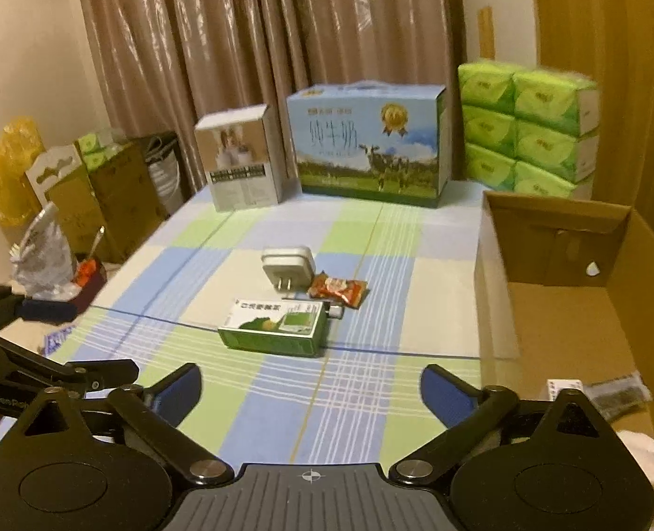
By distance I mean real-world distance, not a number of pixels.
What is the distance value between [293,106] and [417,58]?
94.9cm

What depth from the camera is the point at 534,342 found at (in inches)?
13.46

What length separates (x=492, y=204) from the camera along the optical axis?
1.204 ft

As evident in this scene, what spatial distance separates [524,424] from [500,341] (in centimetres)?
19.6

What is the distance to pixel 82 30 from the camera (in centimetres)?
130.9

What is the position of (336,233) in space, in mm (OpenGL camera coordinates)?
(15, 51, -570)

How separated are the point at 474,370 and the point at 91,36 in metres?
2.16

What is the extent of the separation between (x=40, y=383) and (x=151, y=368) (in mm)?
274

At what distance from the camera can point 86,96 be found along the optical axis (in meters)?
1.53

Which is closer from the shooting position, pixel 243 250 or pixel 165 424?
pixel 165 424

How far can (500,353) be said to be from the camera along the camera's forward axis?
0.802 ft

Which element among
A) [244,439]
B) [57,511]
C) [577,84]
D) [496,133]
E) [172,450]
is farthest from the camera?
[496,133]

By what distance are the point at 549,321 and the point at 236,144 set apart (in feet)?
1.87

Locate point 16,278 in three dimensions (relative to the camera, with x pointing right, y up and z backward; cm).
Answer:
(-104.9, -2.7, -85.4)

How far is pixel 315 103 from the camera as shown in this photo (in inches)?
22.59

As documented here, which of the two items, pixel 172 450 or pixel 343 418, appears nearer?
pixel 172 450

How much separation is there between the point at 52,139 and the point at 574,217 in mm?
2090

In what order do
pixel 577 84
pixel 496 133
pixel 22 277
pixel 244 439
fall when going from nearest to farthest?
pixel 244 439 → pixel 577 84 → pixel 496 133 → pixel 22 277

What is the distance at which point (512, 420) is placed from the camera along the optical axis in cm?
7.6

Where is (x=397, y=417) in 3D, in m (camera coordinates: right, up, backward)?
(0.067, -0.141, -0.303)

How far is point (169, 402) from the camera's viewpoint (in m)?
0.10

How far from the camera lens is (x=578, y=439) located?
56 millimetres

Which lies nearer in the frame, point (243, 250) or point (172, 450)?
point (172, 450)
